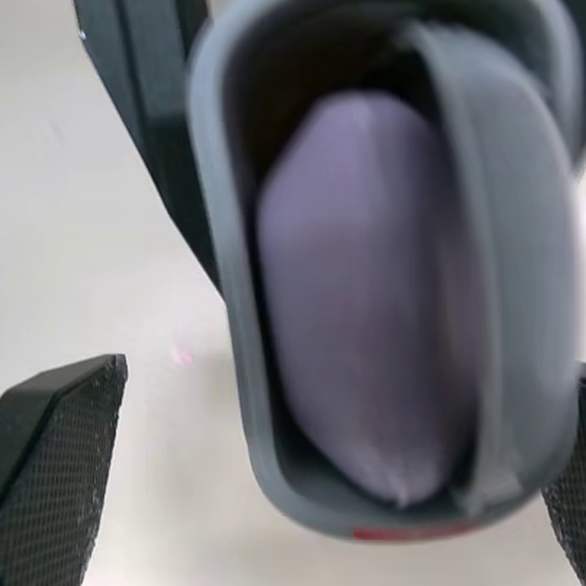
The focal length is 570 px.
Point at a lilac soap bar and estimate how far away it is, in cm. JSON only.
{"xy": [366, 258], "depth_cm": 5.7}
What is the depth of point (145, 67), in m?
0.069
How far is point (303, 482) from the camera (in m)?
0.065
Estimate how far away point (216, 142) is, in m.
0.068
